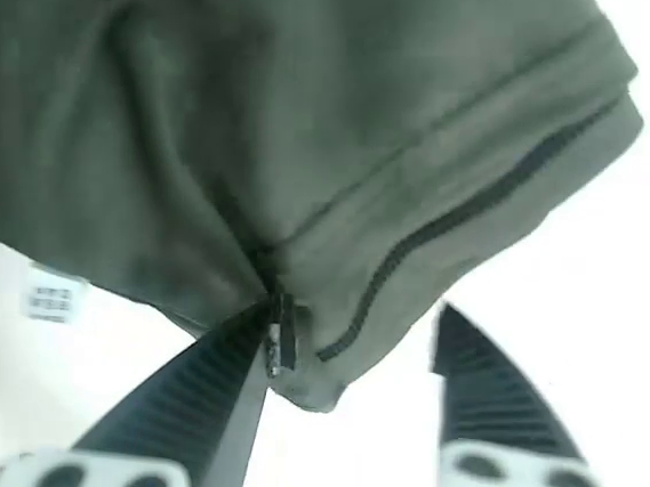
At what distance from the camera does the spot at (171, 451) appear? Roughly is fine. Roughly 8 centimeters.
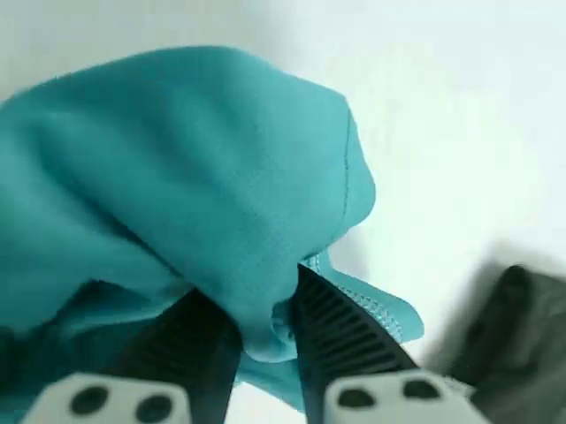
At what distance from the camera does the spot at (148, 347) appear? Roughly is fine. Roughly 9 centimeters.
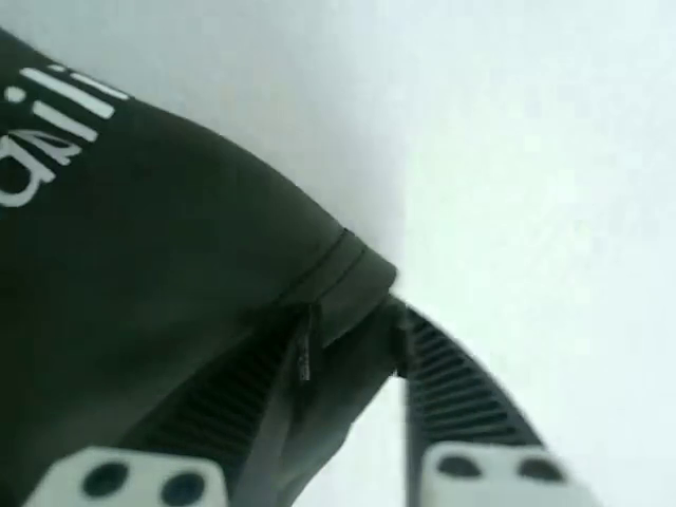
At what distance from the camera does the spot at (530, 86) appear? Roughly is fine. Roughly 12 centimeters.
